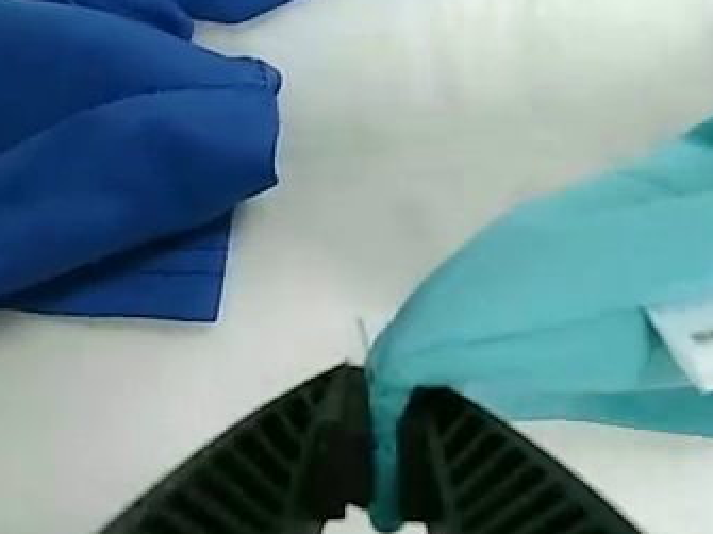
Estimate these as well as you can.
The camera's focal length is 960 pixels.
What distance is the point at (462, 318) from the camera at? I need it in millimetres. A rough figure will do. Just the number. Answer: 143
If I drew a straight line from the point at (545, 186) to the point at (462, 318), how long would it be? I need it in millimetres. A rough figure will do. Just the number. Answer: 81
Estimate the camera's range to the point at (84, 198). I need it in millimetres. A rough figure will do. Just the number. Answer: 212
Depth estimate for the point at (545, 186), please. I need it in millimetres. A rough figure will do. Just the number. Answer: 215
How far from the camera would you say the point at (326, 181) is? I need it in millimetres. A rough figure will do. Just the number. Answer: 229
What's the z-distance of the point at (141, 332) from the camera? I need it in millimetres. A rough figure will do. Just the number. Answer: 241
